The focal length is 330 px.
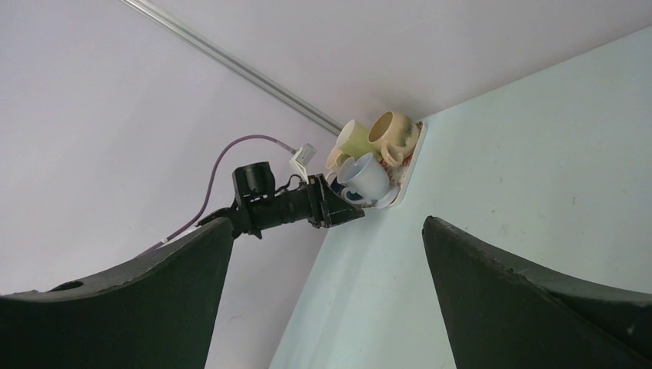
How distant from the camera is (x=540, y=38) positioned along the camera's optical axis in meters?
0.483

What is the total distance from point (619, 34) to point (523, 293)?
538mm

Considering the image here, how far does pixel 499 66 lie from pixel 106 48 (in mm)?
879

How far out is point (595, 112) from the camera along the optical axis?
1.314 ft

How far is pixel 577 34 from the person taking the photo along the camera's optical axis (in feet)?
1.492

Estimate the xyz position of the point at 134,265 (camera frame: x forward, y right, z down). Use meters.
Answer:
(0.091, -0.054, 0.022)

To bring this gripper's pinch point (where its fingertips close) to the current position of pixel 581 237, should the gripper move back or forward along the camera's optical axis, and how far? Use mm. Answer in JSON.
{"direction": "forward", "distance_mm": 195}

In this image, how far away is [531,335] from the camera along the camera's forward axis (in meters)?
0.071

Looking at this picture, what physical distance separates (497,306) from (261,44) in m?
0.826

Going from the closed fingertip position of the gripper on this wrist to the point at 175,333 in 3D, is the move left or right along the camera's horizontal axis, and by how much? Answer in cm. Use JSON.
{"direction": "left", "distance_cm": 4.4}

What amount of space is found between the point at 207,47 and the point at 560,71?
0.796 meters

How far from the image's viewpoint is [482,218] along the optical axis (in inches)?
18.61

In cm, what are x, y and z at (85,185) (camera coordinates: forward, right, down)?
(76.0, -56.4, 0.0)

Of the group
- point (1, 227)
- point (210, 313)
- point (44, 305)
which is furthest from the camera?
point (1, 227)

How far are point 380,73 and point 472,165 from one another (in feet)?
0.961

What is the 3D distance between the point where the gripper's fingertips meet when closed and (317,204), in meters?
0.461

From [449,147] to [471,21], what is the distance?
0.215m

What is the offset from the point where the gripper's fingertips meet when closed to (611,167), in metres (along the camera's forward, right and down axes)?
(0.204, 0.306, -0.037)

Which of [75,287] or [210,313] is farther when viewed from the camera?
[210,313]

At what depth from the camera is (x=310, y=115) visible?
0.986 m

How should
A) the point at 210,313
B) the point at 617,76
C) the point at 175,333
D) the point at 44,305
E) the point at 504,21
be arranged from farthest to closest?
1. the point at 504,21
2. the point at 617,76
3. the point at 210,313
4. the point at 175,333
5. the point at 44,305

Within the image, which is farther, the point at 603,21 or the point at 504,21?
the point at 504,21

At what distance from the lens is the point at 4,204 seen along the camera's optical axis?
0.699 meters

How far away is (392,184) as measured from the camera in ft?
2.404

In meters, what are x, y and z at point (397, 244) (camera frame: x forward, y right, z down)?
(0.619, 0.128, 0.110)

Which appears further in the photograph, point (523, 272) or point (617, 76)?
point (617, 76)

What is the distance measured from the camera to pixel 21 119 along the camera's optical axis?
0.722 m
